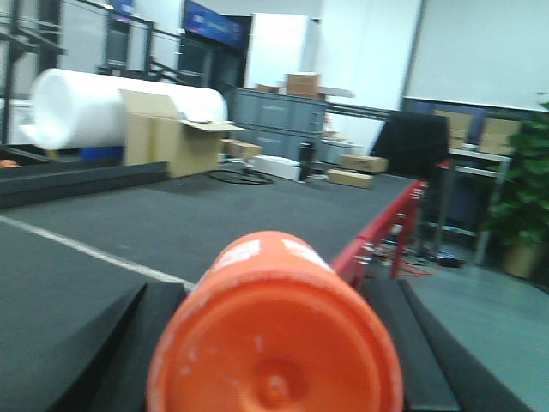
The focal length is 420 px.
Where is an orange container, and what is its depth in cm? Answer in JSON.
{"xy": [271, 334], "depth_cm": 8.7}
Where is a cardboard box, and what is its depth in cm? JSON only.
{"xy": [334, 178], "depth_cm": 240.7}
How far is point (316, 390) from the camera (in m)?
0.084
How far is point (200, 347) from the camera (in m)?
0.084
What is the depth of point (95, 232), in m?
1.077
